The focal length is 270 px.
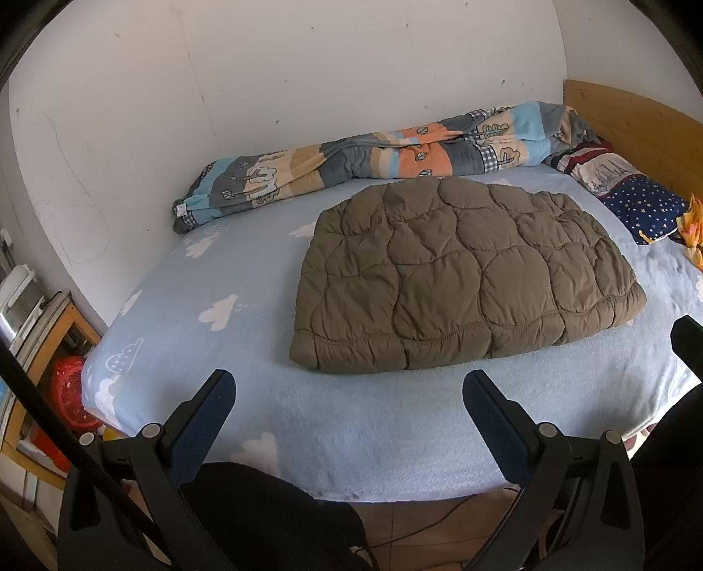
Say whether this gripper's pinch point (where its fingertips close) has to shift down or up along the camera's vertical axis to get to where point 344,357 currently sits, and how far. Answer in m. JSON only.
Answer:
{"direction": "down", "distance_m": 0.037}

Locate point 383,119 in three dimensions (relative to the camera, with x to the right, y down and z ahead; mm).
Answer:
(163, -841, 1116)

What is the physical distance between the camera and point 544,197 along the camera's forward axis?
39.5cm

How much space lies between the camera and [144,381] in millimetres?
394

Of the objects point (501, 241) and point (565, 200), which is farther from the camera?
point (565, 200)

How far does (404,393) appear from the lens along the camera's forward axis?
307mm

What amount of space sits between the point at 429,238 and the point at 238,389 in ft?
1.124

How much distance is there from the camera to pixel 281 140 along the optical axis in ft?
3.938

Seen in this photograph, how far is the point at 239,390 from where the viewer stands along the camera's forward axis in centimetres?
35.7

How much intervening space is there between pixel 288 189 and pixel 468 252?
0.740 meters

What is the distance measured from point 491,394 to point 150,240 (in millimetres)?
1064

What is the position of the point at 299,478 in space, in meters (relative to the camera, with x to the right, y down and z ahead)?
(-0.057, 0.213, 0.257)

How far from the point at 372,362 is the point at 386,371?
0.024 meters

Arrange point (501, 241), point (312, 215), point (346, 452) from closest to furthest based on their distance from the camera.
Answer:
1. point (346, 452)
2. point (501, 241)
3. point (312, 215)

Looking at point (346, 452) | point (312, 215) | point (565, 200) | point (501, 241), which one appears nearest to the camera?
point (346, 452)

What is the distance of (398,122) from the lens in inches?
44.13

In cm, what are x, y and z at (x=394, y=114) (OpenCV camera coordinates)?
(21.6, -86.4, 109.5)

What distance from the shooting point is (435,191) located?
395 millimetres

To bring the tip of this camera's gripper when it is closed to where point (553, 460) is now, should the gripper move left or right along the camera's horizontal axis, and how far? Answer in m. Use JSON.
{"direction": "right", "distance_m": 0.055}

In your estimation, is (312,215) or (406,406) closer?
(406,406)

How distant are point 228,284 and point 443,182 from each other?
1.594ft

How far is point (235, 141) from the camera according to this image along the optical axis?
1191mm

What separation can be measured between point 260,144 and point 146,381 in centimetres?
125.0

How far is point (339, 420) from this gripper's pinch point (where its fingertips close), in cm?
20.6

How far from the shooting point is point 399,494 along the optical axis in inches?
9.37

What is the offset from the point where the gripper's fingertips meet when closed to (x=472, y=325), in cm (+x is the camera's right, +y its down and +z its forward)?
(13.0, -0.1, 13.5)
